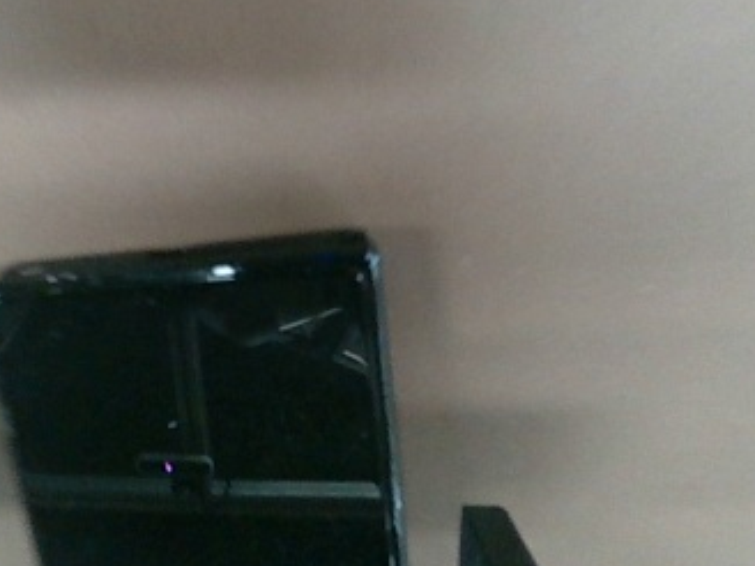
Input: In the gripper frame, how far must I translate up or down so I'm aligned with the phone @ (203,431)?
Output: Shift 1.8 centimetres up to line up.
